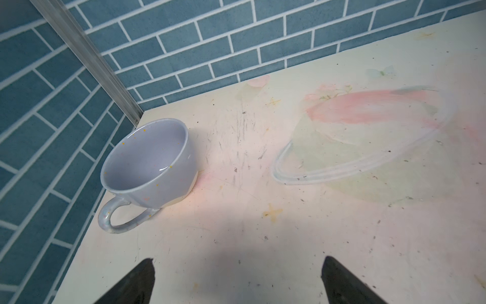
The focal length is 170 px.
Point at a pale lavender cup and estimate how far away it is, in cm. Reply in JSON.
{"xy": [149, 160], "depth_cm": 26.9}
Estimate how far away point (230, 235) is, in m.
0.201
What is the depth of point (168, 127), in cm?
24.1
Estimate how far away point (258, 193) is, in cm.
22.6
